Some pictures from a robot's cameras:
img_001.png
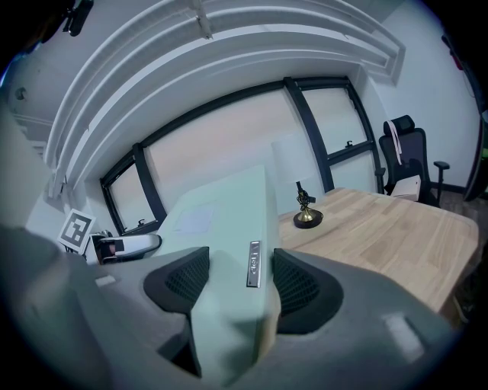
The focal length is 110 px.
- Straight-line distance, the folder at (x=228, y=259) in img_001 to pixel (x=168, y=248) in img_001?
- 9.2 cm
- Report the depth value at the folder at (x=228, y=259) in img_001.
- 9.5 cm
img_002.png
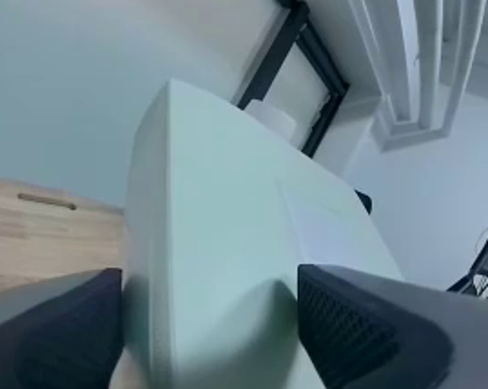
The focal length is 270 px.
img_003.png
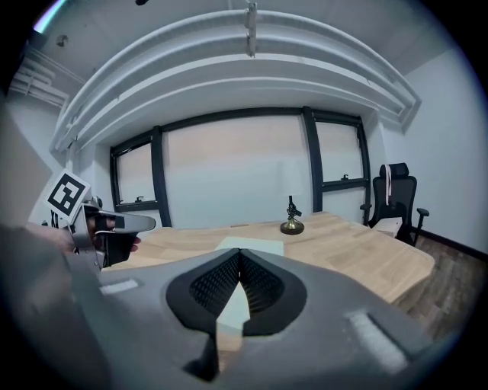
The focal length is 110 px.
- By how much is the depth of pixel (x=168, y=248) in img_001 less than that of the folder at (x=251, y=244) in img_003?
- 28.1 cm
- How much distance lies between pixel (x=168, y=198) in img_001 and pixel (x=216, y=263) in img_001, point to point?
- 120.9 cm
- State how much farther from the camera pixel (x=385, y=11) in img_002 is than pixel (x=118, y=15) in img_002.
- 48.7 cm
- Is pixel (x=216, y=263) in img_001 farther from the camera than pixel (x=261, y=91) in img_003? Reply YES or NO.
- NO
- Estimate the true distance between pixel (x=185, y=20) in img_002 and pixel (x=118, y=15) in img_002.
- 26.5 cm
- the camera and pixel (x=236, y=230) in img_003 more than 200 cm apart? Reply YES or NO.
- NO
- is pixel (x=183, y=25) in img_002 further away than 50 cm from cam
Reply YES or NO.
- YES
